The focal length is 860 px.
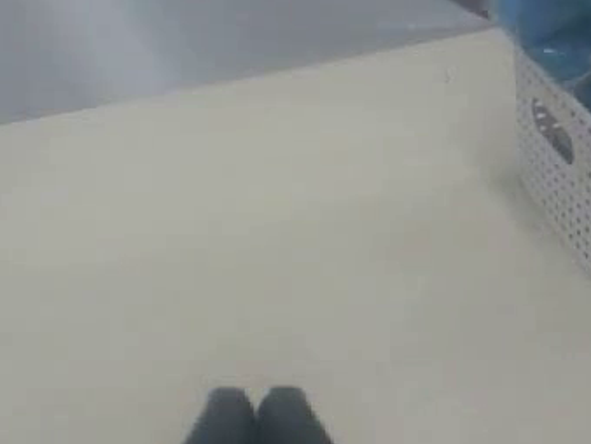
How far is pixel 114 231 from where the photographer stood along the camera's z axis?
539 mm

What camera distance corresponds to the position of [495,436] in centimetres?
36.1

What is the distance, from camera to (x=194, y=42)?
0.805m

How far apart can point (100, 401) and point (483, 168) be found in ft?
0.929

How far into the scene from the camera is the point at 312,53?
0.817 metres

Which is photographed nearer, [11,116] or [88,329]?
[88,329]

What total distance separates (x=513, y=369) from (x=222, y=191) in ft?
0.802

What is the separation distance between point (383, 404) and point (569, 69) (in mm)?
168

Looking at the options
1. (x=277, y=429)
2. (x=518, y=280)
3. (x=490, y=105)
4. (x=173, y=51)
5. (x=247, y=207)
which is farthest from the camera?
(x=173, y=51)

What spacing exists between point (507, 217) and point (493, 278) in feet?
0.196

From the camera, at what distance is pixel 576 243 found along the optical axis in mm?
453

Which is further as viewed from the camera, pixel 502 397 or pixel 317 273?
pixel 317 273

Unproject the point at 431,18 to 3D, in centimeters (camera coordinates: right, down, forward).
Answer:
(12.5, -18.8, 80.6)

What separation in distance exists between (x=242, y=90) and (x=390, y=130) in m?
0.153

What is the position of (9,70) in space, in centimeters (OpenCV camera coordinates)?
(-27.5, -14.5, 82.2)

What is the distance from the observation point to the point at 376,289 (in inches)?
17.95

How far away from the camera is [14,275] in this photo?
0.510 metres

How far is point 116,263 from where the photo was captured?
509mm

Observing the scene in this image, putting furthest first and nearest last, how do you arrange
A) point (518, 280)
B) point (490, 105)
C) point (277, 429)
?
1. point (490, 105)
2. point (518, 280)
3. point (277, 429)

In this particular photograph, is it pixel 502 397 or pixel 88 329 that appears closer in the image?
pixel 502 397

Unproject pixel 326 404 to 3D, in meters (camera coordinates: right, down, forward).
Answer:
(0.014, 0.082, 0.387)

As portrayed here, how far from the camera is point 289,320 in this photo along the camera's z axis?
44.2cm

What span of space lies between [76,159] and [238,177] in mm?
138
